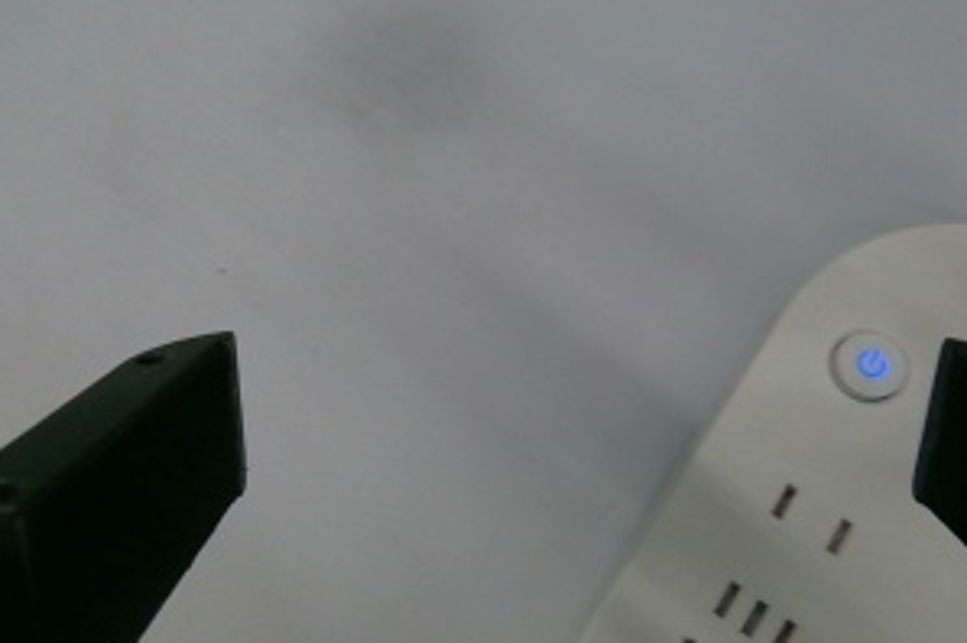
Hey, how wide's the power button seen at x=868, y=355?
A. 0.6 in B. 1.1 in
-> A
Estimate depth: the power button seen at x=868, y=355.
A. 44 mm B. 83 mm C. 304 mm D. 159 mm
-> D
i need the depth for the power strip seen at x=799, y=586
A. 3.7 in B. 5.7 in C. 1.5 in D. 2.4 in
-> B
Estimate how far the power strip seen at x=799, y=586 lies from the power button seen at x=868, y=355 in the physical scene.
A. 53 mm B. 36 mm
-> A
